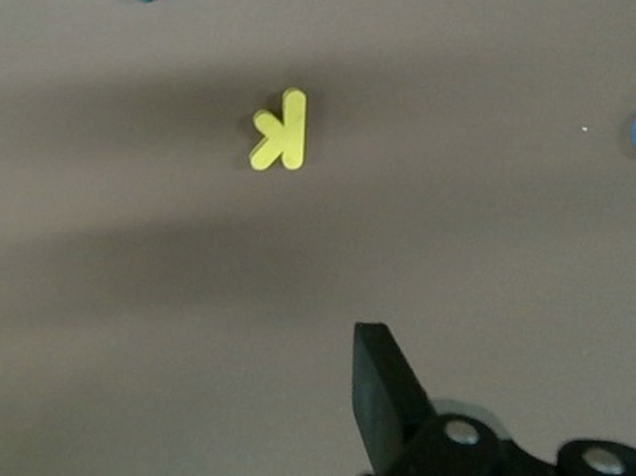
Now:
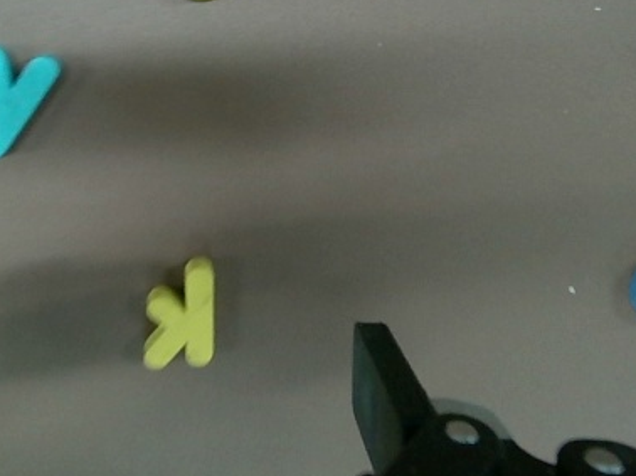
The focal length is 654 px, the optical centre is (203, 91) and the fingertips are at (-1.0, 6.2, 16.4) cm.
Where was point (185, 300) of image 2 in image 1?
[283, 118]
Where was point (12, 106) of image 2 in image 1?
out of view
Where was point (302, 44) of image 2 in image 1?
out of view
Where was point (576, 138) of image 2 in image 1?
[590, 4]
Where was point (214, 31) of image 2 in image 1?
out of view
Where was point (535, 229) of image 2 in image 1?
[556, 78]
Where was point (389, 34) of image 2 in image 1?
out of view
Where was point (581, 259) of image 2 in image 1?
[592, 104]
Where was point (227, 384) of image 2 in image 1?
[312, 188]
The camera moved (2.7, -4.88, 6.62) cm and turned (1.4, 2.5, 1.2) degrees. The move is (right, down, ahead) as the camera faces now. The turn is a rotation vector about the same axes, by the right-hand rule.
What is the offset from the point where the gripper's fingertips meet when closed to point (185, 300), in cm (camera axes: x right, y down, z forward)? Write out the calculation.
Match in image 1: (283, 118)
Lens distortion: small
With the camera's turn undone = (283, 118) rotated by (-1.4, -2.5, -1.2) degrees = (255, 132)
Disparity in y = 132 - 300 = -168 px
Pixels from centre = 132 - 91 = 41 px
Depth = (focal length · move down - pixels from centre · move ahead) / disparity = (654 · (-4.88) - 41 · 6.62) / (-168) = (-3191.52 - 271.42) / (-168) = -3462.94 / (-168) = 20.6 cm
Right of the camera = (x - centre x) · depth / focal length = (185 - 203) · 20.6 / 654 = -0.6 cm
Down from the camera = (y - centre y) · depth / focal length = (300 - 91) · 20.6 / 654 = 6.6 cm
From the fingertips = (right, down, depth) - fingertips = (-0.6, 6.6, 20.6) - (-1.0, 6.2, 16.4) = (0.4, 0.4, 4.2) cm
Would closing now pinch that exact spot? no
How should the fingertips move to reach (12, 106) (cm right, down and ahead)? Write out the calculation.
Match in image 1: out of view, so can't triangulate
Depth ≈ 18.6 cm
Right of the camera = (x - centre x) · depth / focal length = (12 - 203) · 18.6 / 654 = -5.4 cm
Down from the camera = (y - centre y) · depth / focal length = (106 - 91) · 18.6 / 654 = 0.4 cm
From the fingertips = (right, down, depth) - fingertips = (-5.4, 0.4, 18.6) - (-1.0, 6.2, 16.4) = (-4.4, -5.8, 2.2) cm
Would closing now pinch that exact spot? no
